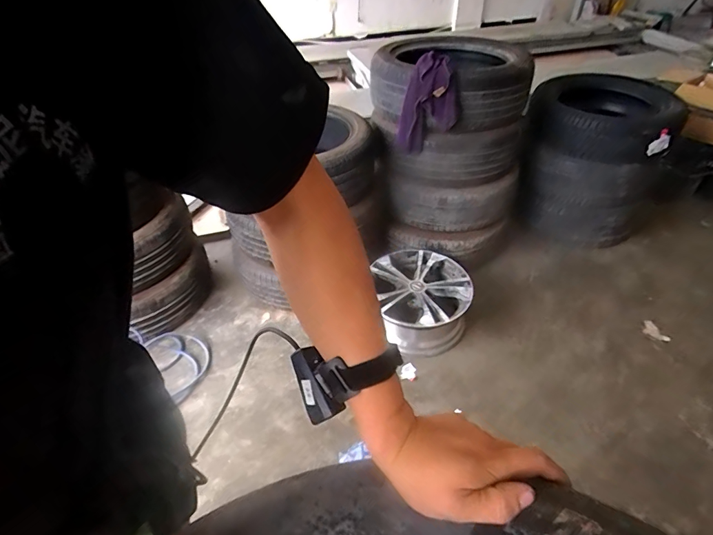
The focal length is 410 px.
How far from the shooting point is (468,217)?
1.749 meters

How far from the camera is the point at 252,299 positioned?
1.819 m

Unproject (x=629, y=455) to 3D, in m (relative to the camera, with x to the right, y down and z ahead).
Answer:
(0.882, 0.605, 1.318)

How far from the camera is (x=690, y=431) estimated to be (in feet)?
4.364

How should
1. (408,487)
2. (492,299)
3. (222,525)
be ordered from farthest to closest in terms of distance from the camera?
1. (492,299)
2. (222,525)
3. (408,487)

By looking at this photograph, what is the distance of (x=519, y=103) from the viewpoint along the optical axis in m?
1.535

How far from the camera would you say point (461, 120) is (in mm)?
1566

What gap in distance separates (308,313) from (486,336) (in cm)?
154.7

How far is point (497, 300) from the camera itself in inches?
81.71

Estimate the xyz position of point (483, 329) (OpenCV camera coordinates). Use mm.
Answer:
(555, 272, 1782)

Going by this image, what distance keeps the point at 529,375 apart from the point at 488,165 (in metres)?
0.851

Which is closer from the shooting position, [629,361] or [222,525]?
[222,525]

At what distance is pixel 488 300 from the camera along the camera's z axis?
2.106 m

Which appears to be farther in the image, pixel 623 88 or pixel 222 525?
pixel 623 88

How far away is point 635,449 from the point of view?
1.326 meters

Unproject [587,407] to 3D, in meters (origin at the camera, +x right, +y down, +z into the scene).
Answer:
(0.820, 0.497, 1.449)

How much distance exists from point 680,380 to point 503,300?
77.8 cm

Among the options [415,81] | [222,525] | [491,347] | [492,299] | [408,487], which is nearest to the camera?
[408,487]

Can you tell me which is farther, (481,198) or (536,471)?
(481,198)

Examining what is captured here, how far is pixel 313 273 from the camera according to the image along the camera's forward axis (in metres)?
0.329

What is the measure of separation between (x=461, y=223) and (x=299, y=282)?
152.5 centimetres

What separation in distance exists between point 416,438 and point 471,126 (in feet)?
4.771

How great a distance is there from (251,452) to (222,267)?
979mm
